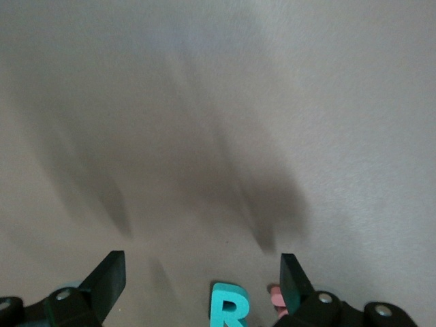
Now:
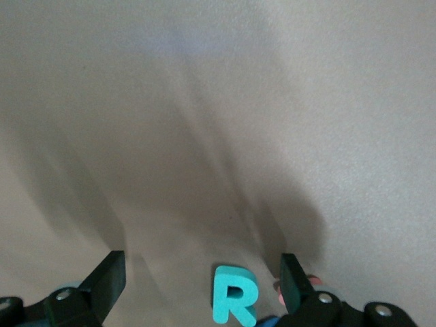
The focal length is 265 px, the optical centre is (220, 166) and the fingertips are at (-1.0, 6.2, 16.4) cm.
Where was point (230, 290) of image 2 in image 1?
[225, 304]
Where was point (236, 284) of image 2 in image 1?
[230, 299]
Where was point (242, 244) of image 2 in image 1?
[237, 264]
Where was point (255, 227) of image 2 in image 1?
[249, 241]
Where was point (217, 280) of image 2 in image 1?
[214, 295]
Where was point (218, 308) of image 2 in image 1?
[214, 319]
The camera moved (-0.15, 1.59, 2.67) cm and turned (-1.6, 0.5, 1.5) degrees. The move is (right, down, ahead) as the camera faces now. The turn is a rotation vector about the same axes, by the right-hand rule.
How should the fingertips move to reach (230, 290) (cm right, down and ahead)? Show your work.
In image 1: (225, 304)
Lens distortion: small
Without the rotation = (225, 304) rotated by (1.6, -0.5, -1.5) degrees = (226, 295)
Parallax in y = 295 - 290 = 5 px, too small to triangulate
Estimated depth ≈ 15.5 cm
Right of the camera = (x - centre x) × depth / focal length = (230 - 220) × 15.5 / 265 = 0.6 cm
Down from the camera = (y - centre y) × depth / focal length = (290 - 166) × 15.5 / 265 = 7.3 cm
From the fingertips = (right, down, depth) - fingertips = (0.6, 7.3, 15.5) - (-1.0, 6.2, 16.4) = (1.6, 1.1, -0.9) cm
If I closed now, would that point be between the fingertips? maybe
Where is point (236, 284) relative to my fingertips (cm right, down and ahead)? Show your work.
In image 1: (230, 299)
Lens distortion: small
Without the rotation = (230, 299) rotated by (1.6, -0.5, -1.5) degrees = (231, 290)
Parallax in y = 290 - 284 = 6 px, too small to triangulate
Estimated depth ≈ 14.9 cm
Right of the camera = (x - centre x) × depth / focal length = (236 - 220) × 14.9 / 265 = 0.9 cm
Down from the camera = (y - centre y) × depth / focal length = (284 - 166) × 14.9 / 265 = 6.6 cm
From the fingertips = (right, down, depth) - fingertips = (0.9, 6.6, 14.9) - (-1.0, 6.2, 16.4) = (1.9, 0.4, -1.5) cm
If I closed now, would that point be between the fingertips? yes
